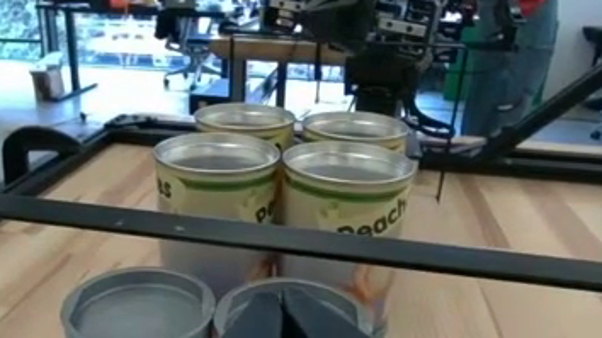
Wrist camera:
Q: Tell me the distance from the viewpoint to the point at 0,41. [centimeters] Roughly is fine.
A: Maybe 478 centimeters.
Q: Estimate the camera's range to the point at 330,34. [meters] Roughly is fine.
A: Close to 0.54 meters.
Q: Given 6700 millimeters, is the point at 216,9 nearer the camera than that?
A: Yep.
